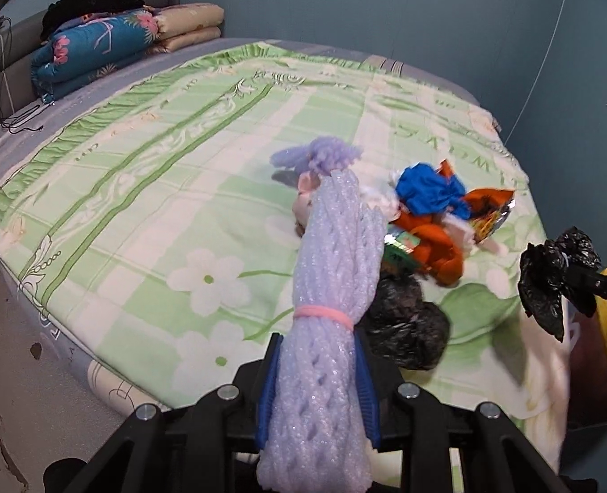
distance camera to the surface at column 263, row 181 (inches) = 13.4
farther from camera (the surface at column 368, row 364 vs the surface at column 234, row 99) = surface at column 234, row 99
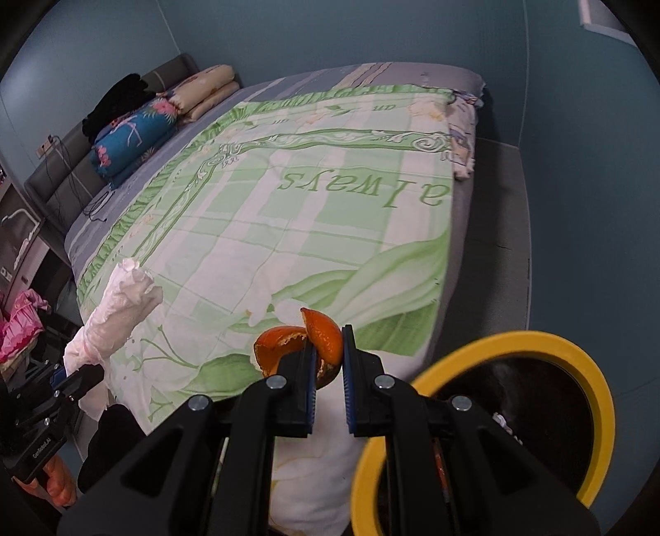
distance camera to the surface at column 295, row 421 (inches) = 2.6
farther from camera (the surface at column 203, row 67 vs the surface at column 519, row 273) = surface at column 203, row 67
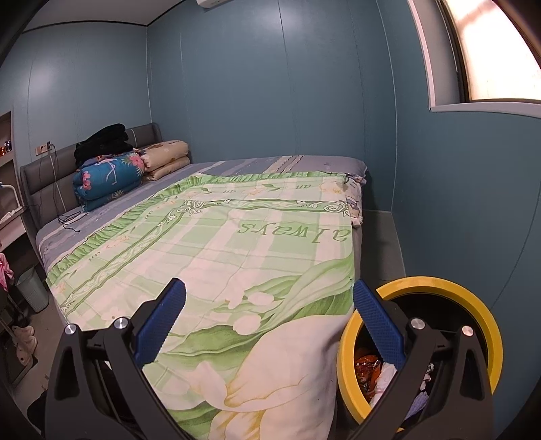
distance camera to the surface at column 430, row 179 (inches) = 27.8
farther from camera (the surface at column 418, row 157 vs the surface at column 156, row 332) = surface at column 418, row 157
